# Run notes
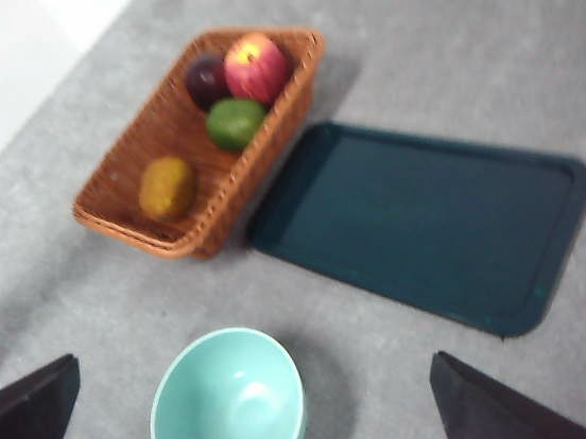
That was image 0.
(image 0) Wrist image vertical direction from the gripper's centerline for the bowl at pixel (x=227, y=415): Down.
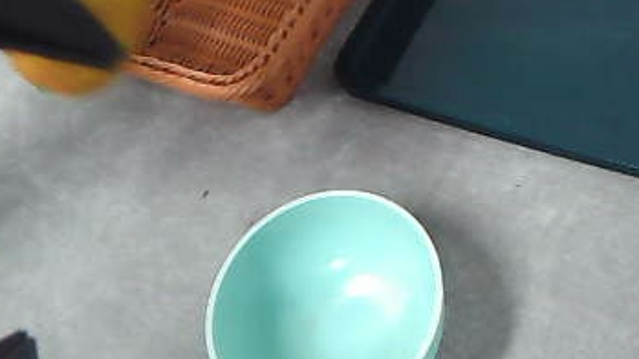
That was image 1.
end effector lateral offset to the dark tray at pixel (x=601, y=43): Right: 150mm.
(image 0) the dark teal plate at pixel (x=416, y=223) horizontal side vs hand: Right.
